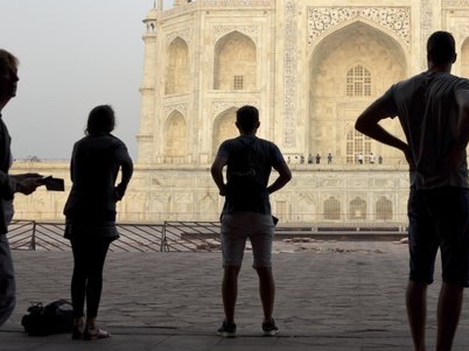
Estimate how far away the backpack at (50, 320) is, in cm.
477.0
